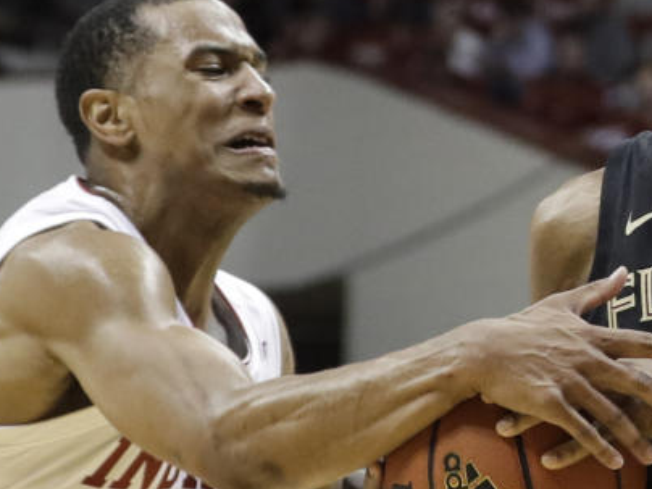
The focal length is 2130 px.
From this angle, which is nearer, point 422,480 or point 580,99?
point 422,480

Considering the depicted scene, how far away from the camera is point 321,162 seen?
1544cm

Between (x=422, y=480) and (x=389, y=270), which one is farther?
(x=389, y=270)

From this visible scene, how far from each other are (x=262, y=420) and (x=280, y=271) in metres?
11.8

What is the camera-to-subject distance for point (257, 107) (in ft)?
14.5

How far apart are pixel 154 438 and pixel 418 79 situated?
38.2 ft

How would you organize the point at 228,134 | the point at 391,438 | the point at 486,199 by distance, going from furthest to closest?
the point at 486,199, the point at 228,134, the point at 391,438

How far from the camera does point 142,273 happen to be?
3.99 metres

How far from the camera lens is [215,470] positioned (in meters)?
3.66

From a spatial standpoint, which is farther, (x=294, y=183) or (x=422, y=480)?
(x=294, y=183)

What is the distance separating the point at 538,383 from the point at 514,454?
18 cm

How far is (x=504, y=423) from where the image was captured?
3620mm

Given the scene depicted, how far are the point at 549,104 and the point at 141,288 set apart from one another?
1126 centimetres

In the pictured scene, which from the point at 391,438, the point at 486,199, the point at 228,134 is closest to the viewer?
the point at 391,438

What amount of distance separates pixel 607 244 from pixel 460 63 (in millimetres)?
12254

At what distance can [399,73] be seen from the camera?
1537 cm

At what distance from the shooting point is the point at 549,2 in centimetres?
1652

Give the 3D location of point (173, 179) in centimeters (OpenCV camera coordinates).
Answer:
(-31, -13, 436)

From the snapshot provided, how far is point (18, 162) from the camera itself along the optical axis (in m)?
16.1

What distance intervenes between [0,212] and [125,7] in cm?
1169

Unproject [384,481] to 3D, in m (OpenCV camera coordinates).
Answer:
(0.11, 0.43, 3.86)

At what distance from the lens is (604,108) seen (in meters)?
14.6

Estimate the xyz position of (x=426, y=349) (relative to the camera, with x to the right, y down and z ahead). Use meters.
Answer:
(0.17, 0.18, 3.65)
